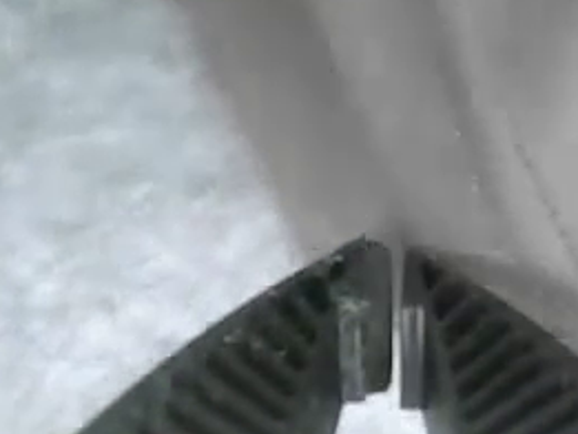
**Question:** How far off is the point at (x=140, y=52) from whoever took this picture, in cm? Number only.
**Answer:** 14.2

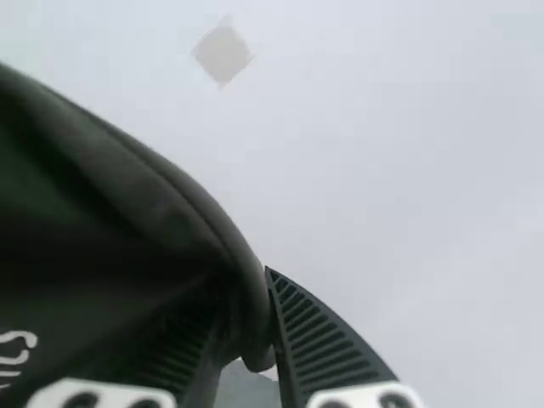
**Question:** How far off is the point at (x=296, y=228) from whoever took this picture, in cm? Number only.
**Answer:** 59.7

